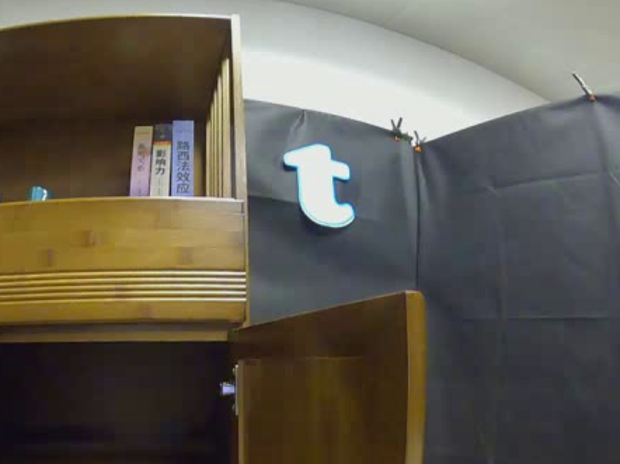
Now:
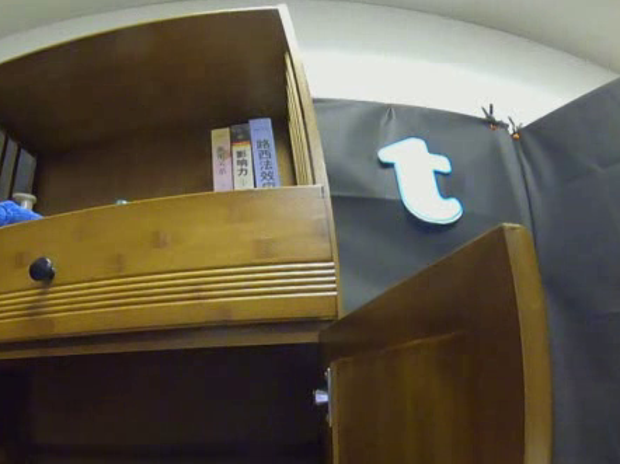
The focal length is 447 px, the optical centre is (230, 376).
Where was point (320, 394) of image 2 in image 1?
[227, 386]
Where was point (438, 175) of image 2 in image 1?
[337, 182]
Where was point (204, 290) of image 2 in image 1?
[127, 290]
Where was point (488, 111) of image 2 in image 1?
[397, 124]
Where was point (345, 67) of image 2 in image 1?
[267, 69]
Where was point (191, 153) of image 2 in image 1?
[107, 144]
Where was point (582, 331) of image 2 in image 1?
[455, 333]
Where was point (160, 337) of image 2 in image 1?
[83, 330]
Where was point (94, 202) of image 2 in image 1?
[15, 190]
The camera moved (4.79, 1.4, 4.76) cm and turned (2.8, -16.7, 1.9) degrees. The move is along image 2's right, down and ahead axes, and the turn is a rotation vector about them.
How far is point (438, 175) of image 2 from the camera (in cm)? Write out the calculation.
Match in image 1: (337, 182)
Lens distortion: too large to triangulate
Depth by eye ≈ 93.5 cm
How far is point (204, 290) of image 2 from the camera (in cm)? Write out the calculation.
Match in image 1: (127, 290)
Lens distortion: too large to triangulate
Depth by eye ≈ 40.2 cm
